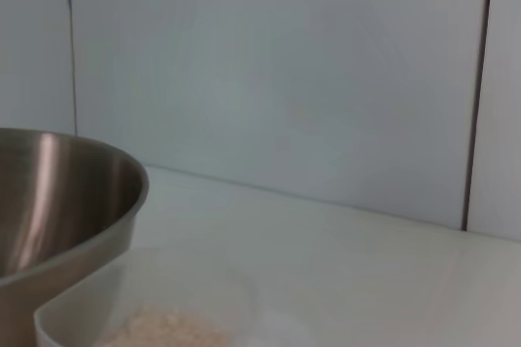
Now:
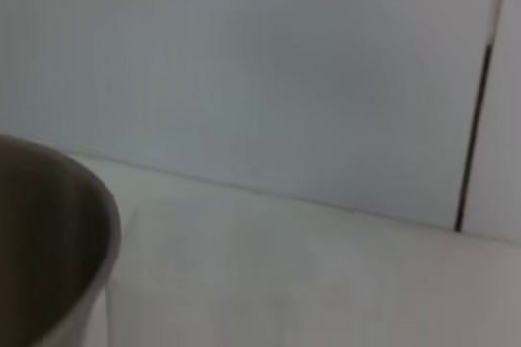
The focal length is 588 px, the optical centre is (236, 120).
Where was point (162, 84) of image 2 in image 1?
[212, 106]
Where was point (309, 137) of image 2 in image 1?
[333, 149]
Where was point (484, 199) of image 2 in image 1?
[485, 201]
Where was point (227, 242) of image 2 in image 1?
[258, 233]
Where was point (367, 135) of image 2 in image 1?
[382, 146]
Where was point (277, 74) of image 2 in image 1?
[304, 95]
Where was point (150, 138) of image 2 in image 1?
[204, 152]
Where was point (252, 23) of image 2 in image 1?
[283, 54]
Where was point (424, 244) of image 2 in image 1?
[430, 239]
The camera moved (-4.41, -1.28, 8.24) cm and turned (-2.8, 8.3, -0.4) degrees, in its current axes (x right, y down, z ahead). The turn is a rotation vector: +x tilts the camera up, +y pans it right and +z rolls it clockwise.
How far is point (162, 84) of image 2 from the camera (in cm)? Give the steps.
Match in image 1: (212, 106)
Lens distortion: small
Without the rotation = (212, 106) rotated by (2.8, -8.3, 0.4) degrees = (126, 76)
Parallax in x = 126 − 162 = -36 px
Pixels from centre = 126 − 236 = -110 px
Depth = (focal length × move right − pixels from centre × move ahead) / parallax = (588 × (-4.41) − (-110) × 8.24) / (-36) = (-2593.08 − (-906.4)) / (-36) = -1686.68 / (-36) = 46.9 cm
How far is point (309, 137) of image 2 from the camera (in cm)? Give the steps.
Match in image 1: (333, 149)
Lens distortion: small
Without the rotation = (333, 149) rotated by (2.8, -8.3, 0.4) degrees = (247, 120)
Parallax in x = 247 − 309 = -62 px
Pixels from centre = 247 − 236 = 11 px
Depth = (focal length × move right − pixels from centre × move ahead) / parallax = (588 × (-4.41) − 11 × 8.24) / (-62) = (-2593.08 − 90.64) / (-62) = -2683.72 / (-62) = 43.3 cm
